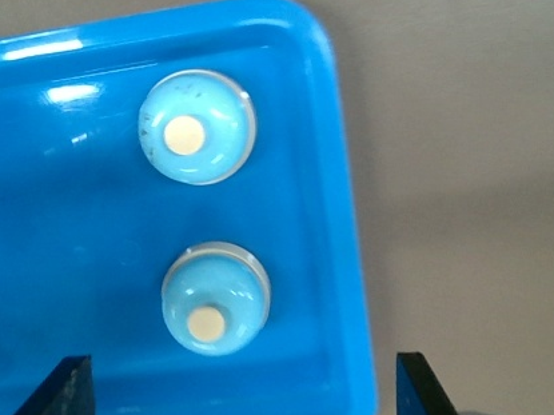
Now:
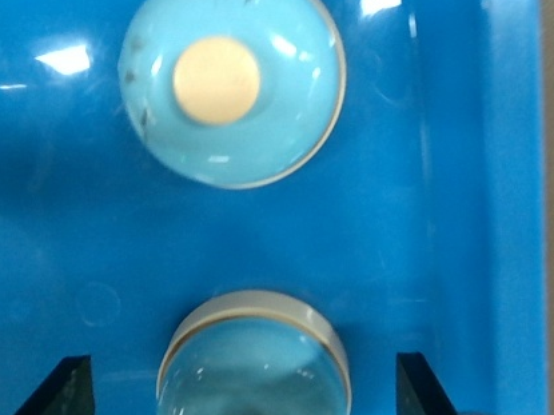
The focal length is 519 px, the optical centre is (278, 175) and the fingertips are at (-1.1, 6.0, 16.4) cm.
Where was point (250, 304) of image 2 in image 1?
[212, 248]
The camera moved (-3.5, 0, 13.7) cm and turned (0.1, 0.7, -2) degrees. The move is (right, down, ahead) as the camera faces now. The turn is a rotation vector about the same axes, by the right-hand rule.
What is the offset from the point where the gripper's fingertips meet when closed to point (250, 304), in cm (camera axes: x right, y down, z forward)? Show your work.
Same point in image 1: (212, 248)
Lens distortion: small
Corrected for the turn = (212, 248) rotated by (-0.1, -0.7, 2) degrees = (203, 247)
Parallax in y = 247 - 304 = -57 px
Pixels from centre = 247 - 175 = 72 px
Depth = (focal length * move down - pixels from centre * move ahead) / parallax = (519 * 0 - 72 * 13.7) / (-57) = (0 - 986.4) / (-57) = -986.4 / (-57) = 17.3 cm
Right of the camera = (x - centre x) * depth / focal length = (250 - 278) * 17.3 / 519 = -0.9 cm
Down from the camera = (y - centre y) * depth / focal length = (304 - 175) * 17.3 / 519 = 4.3 cm
From the fingertips = (right, down, depth) - fingertips = (-0.9, 4.3, 17.3) - (-1.1, 6.0, 16.4) = (0.2, -1.7, 0.9) cm
Would closing now pinch that exact spot? maybe
